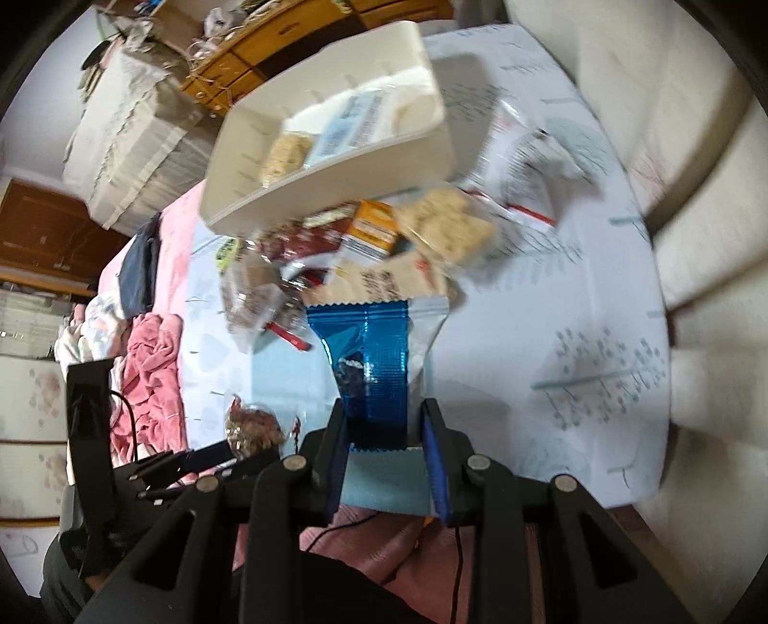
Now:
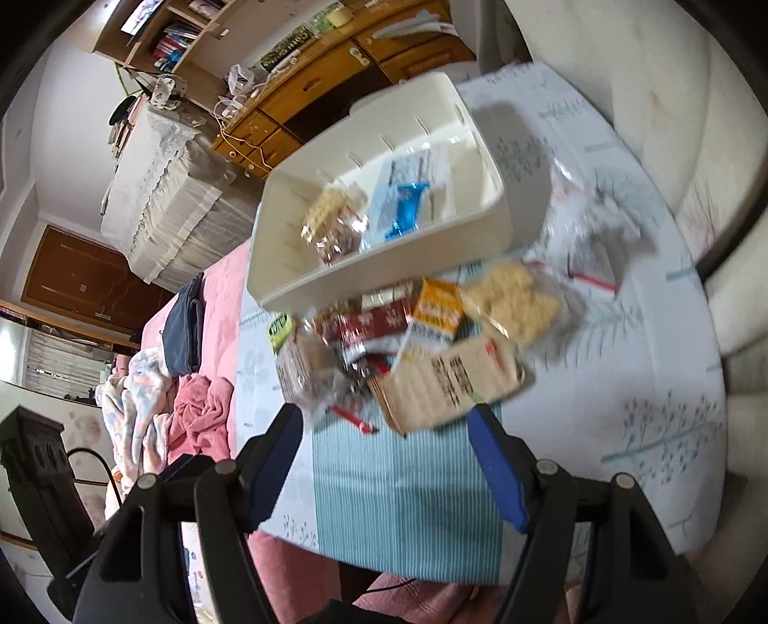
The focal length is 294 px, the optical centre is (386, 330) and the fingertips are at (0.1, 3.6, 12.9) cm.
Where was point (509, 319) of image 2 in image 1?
[439, 236]
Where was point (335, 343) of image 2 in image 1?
[276, 262]
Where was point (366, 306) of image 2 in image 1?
[306, 226]
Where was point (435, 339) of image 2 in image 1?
[369, 255]
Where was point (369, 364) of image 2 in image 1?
[306, 279]
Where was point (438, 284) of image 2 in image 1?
[375, 205]
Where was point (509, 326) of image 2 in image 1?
[439, 241]
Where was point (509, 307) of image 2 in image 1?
[440, 225]
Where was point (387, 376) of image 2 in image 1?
[320, 288]
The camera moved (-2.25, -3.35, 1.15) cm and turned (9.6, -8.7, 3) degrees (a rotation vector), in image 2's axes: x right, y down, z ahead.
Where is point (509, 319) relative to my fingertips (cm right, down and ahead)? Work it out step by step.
Match in image 1: (439, 236)
Lens distortion: too large to triangulate
Depth ≈ 22.6 cm
Right of the camera ≈ 10.1 cm
Down from the camera ≈ -0.9 cm
Offset = (right, down, depth) - fingertips = (10.1, -0.9, 22.6) - (0.1, 3.6, 12.9) = (10.0, -4.5, 9.7) cm
Would closing now pinch that exact spot? no
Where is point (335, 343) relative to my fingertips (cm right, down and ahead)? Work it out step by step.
Match in image 1: (276, 262)
Lens distortion: too large to triangulate
Depth ≈ 33.0 cm
Right of the camera = (x - centre x) * depth / focal length = (335 - 386) * 33.0 / 294 = -5.7 cm
Down from the camera = (y - centre y) * depth / focal length = (343 - 330) * 33.0 / 294 = 1.5 cm
Offset = (right, down, depth) - fingertips = (-5.7, 1.5, 33.0) - (0.1, 3.6, 12.9) = (-5.8, -2.1, 20.1) cm
Would closing now pinch that exact spot? no
